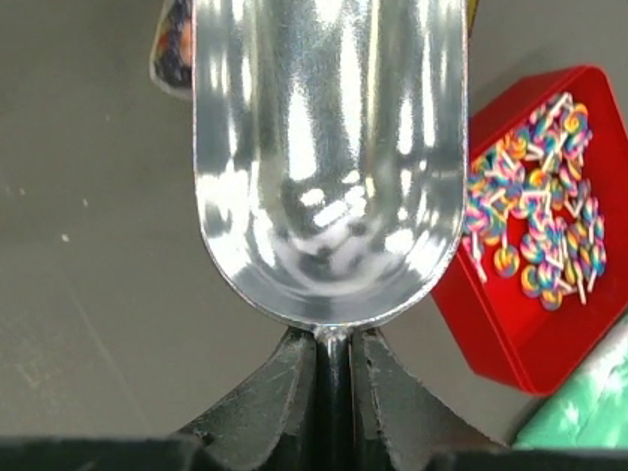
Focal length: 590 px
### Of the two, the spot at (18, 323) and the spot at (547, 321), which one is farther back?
The spot at (547, 321)

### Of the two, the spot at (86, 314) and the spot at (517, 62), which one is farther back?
The spot at (517, 62)

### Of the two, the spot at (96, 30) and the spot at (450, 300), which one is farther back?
The spot at (450, 300)

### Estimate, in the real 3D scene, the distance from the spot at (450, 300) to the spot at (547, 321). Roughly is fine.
~12 cm

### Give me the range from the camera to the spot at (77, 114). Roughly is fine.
~31 cm

